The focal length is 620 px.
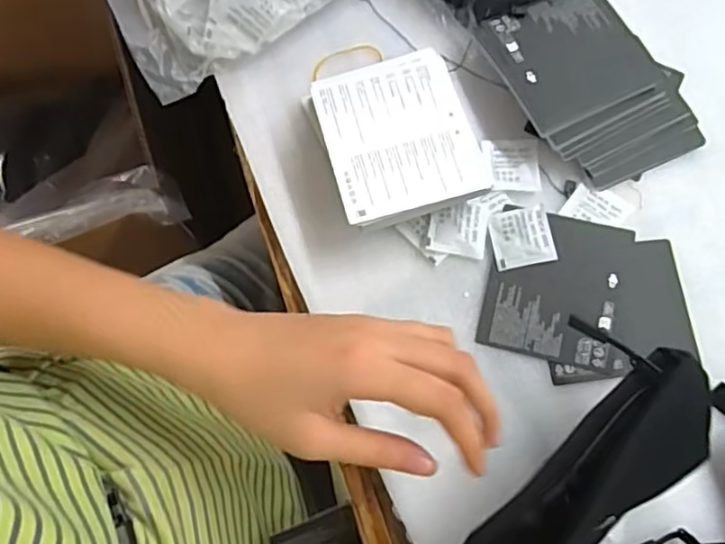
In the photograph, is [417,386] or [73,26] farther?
[73,26]

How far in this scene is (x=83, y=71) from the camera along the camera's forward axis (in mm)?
1061

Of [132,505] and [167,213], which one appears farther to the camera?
[167,213]

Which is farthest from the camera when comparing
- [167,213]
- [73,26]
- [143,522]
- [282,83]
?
[73,26]

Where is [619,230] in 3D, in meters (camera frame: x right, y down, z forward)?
(0.176, -0.029, 0.417)

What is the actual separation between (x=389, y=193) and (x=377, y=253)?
51mm

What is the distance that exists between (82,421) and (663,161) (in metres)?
0.409

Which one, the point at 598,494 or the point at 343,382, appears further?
the point at 598,494

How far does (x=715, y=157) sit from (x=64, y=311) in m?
0.434

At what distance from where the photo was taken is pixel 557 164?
0.437 m

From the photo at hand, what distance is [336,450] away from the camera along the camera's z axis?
0.289 metres

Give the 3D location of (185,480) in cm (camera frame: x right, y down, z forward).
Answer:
(-9.3, 10.9, 33.2)

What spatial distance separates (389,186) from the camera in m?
0.394

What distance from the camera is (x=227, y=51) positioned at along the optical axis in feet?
1.510

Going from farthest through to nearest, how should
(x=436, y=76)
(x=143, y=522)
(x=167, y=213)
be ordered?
(x=167, y=213), (x=436, y=76), (x=143, y=522)

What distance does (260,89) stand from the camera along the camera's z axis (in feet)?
1.525

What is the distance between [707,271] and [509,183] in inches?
5.84

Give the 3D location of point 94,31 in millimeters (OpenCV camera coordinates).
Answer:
(-421, -379, 1006)

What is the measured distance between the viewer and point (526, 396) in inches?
15.44

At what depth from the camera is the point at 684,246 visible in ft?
1.384

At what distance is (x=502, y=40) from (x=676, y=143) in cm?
14.6

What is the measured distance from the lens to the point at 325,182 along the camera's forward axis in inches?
17.58

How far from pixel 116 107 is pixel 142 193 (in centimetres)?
46.4
